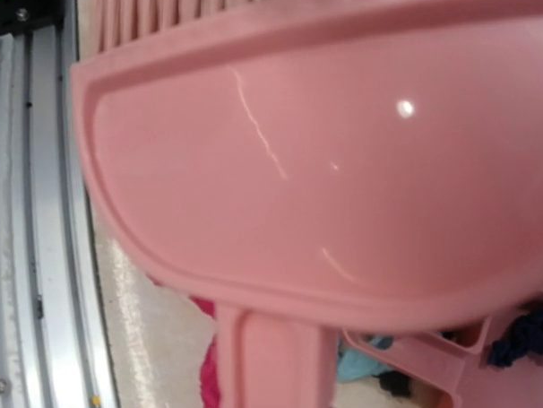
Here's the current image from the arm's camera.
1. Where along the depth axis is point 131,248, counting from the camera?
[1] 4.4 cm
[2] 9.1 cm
[2] 9.1 cm
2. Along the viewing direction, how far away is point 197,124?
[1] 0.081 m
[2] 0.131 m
[1] 0.081 m
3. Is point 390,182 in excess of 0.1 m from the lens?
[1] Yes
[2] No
[2] No
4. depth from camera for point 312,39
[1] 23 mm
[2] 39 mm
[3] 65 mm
[3] 65 mm
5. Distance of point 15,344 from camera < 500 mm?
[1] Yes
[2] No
[1] Yes
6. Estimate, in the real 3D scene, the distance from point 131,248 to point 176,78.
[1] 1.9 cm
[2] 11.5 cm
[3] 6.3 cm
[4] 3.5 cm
[4] 3.5 cm
